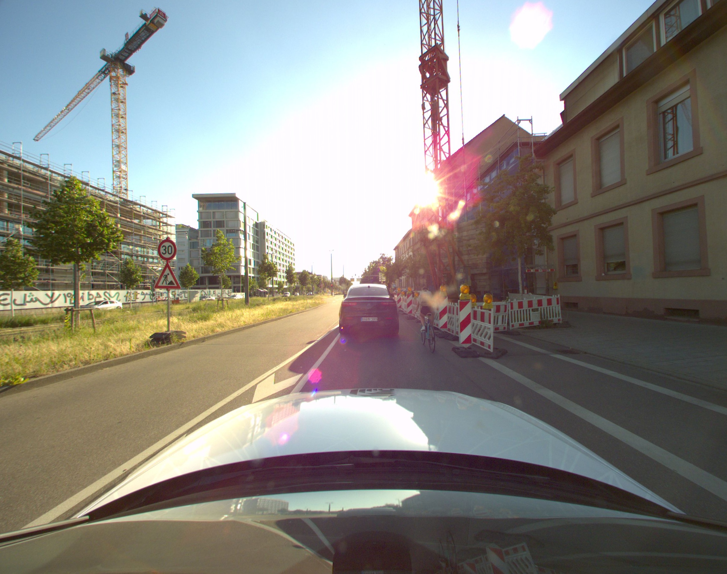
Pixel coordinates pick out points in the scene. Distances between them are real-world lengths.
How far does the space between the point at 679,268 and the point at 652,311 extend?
5.17 feet

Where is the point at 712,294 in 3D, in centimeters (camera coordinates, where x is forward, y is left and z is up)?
(783, -990, -27)

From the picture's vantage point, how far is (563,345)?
23.2 ft

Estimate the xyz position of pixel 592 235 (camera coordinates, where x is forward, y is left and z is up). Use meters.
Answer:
(11.76, -9.67, 2.12)

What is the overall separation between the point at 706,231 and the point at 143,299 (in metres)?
63.6

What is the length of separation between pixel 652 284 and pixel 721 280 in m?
1.80

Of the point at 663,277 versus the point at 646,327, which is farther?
the point at 663,277

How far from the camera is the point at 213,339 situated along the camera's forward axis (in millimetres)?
8567

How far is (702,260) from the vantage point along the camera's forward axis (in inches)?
317

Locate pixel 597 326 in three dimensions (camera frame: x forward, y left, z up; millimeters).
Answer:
(8863, -7468, -1323)

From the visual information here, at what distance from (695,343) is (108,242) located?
1764cm

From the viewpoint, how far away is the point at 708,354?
5.36m

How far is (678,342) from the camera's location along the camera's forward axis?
642 cm

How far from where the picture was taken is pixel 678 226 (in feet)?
28.6

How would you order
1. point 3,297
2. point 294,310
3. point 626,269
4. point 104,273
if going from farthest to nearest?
point 104,273 > point 3,297 > point 294,310 > point 626,269

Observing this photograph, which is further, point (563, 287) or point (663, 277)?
point (563, 287)

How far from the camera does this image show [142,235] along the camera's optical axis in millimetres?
55122

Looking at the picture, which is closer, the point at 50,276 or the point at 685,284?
the point at 685,284

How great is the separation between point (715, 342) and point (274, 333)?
11.8 metres

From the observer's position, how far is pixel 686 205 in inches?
331

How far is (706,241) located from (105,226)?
1966 centimetres

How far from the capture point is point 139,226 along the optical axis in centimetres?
5578

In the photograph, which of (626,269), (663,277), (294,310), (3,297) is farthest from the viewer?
(3,297)
